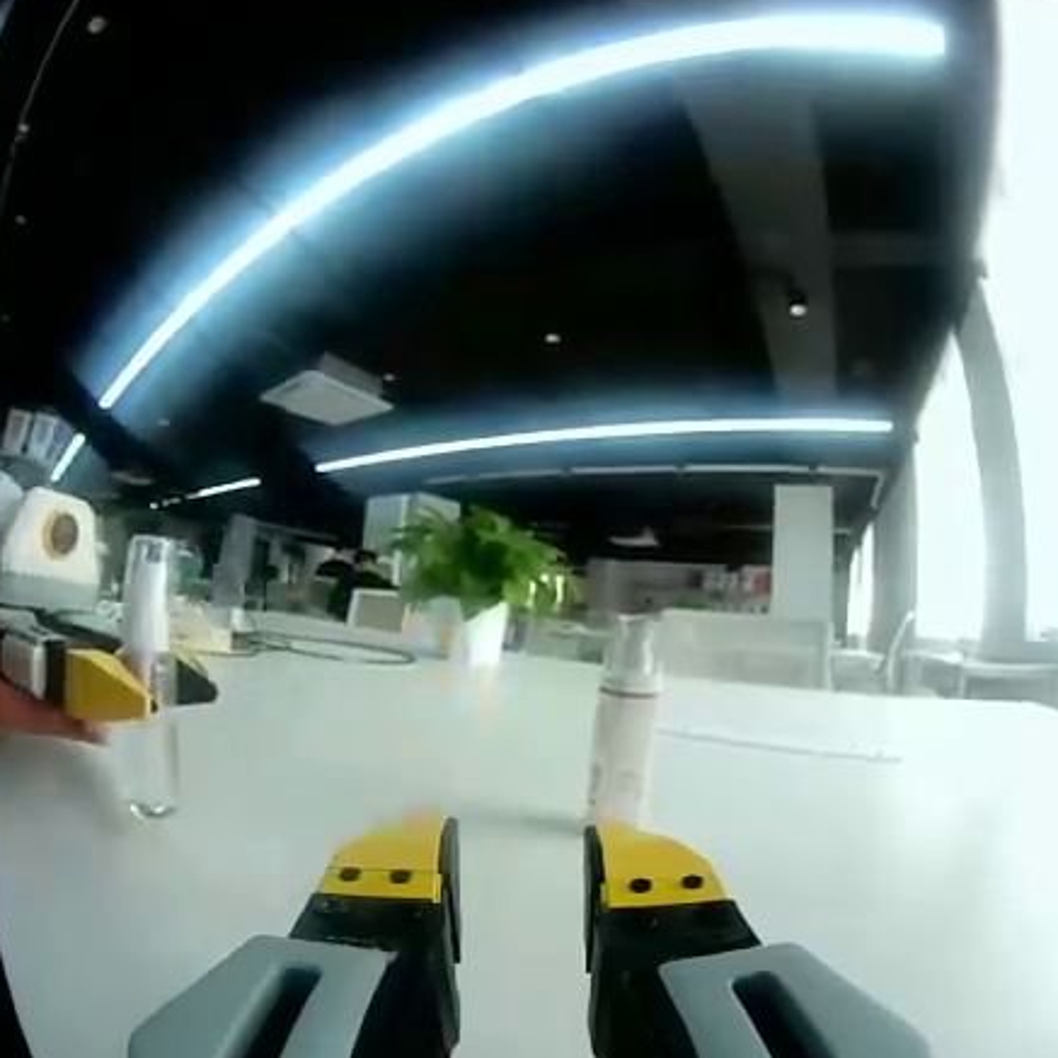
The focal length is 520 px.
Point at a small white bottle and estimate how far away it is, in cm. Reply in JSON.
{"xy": [633, 667], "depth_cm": 26.9}
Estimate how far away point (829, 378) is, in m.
3.003
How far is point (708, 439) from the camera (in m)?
4.379
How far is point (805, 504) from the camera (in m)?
5.014
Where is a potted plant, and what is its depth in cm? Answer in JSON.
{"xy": [478, 562], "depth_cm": 97.3}
